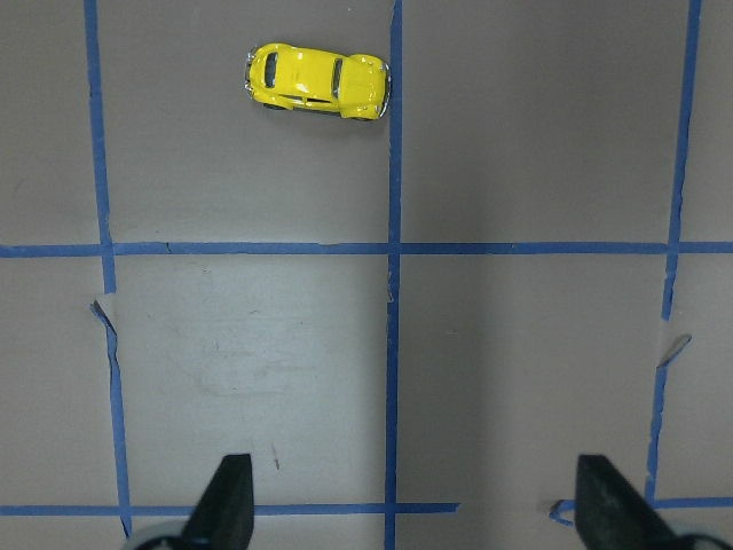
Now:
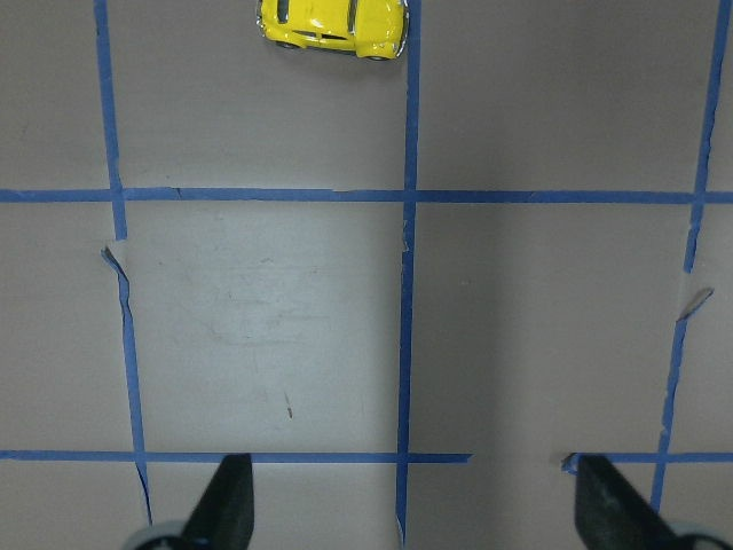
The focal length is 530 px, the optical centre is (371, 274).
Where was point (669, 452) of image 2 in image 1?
[655, 497]
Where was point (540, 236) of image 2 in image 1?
[521, 286]
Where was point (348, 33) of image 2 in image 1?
[333, 97]
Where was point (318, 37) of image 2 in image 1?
[304, 100]
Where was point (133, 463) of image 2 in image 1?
[118, 517]
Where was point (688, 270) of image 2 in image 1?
[666, 318]
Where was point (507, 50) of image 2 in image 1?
[485, 111]
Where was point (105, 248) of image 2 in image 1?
[94, 301]
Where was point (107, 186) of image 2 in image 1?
[97, 241]
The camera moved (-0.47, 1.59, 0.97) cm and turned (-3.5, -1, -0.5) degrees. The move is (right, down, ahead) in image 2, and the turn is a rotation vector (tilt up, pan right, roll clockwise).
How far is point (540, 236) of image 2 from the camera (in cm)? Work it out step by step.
Match in image 1: (521, 286)
Lens distortion: small
With the camera's turn undone = (521, 286) rotated by (3.5, 1, 0.5) degrees = (531, 255)
Shift in y = 255 − 236 = 19 px
Pixels from centre = 255 − 274 = -19 px
Depth = (focal length × move down − pixels from centre × move ahead) / shift = (530 × 1.59 − (-19) × 0.97) / 19 = (842.7 − (-18.43)) / 19 = 861.13 / 19 = 45.3 cm
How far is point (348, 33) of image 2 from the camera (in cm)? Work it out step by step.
Match in image 1: (333, 97)
Lens distortion: small
With the camera's turn undone = (333, 97) rotated by (3.5, 1, 0.5) degrees = (343, 60)
Shift in y = 60 − 33 = 27 px
Pixels from centre = 60 − 274 = -214 px
Depth = (focal length × move down − pixels from centre × move ahead) / shift = (530 × 1.59 − (-214) × 0.97) / 27 = (842.7 − (-207.58)) / 27 = 1050.28 / 27 = 38.9 cm
